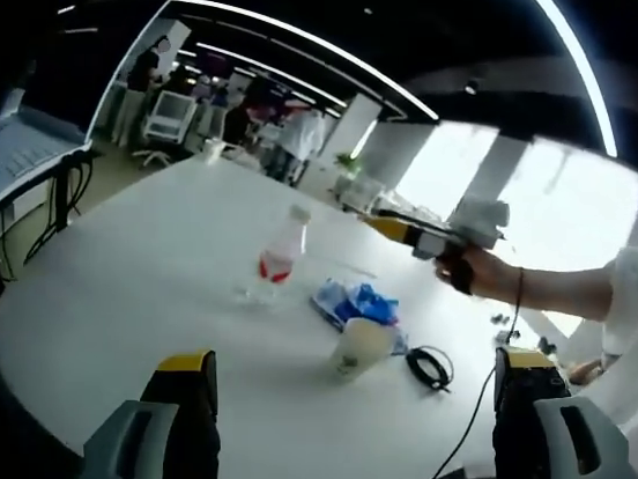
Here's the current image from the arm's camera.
Pixel (401, 190) is farther from the camera than pixel (470, 177) by 1.49 meters.
Seen from the camera, pixel (184, 116) lies at a depth of 2.14 meters.
Looking through the camera, pixel (434, 242) is about 0.29 meters away.
In the depth comparison of pixel (198, 76) and pixel (440, 95), the closer one is pixel (198, 76).
The range from the camera to pixel (350, 85) is 4.88 meters.
The Euclidean distance from pixel (350, 85) to pixel (434, 242) measures 5.86 meters.
